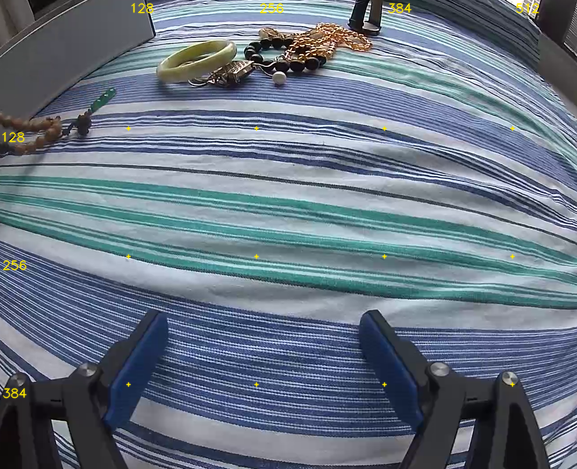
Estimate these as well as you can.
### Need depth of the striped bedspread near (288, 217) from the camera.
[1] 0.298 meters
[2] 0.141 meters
2

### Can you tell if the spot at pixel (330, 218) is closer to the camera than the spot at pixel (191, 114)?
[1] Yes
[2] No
1

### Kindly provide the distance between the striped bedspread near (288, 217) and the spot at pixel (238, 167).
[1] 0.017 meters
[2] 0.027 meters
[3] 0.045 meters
3

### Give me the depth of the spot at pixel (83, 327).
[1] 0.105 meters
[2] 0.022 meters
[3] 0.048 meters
1

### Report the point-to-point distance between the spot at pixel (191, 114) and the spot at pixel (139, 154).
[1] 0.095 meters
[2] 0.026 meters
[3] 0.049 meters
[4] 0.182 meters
3

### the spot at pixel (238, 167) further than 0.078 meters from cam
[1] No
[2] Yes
2

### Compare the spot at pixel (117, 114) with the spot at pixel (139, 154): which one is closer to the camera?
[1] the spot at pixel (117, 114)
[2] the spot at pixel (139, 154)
2

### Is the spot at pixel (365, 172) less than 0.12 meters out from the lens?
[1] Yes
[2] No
2

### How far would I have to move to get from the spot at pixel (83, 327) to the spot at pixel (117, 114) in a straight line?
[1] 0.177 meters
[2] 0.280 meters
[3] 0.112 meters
1

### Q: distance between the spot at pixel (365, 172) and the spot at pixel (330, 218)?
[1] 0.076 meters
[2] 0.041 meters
2

